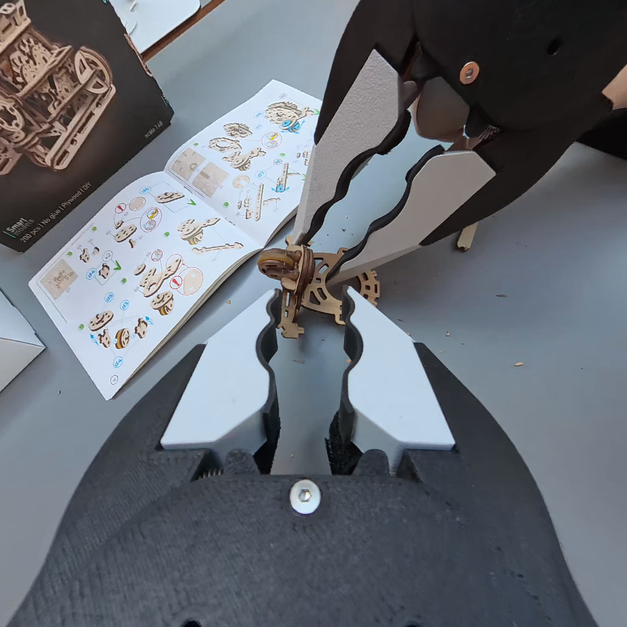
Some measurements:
**So how far away from us is point <12, 340> in this picture? [millimetres]**
179 millimeters.

**Could you estimate how far point <8, 280> is from the camera? [millimetres]**
229 millimeters.

**Determine the distance from point <8, 280> to point <12, 340>. [millimetres]**
92 millimeters.

**How far is point <262, 245> from me, looking through this camera? [millimetres]**
208 millimeters.

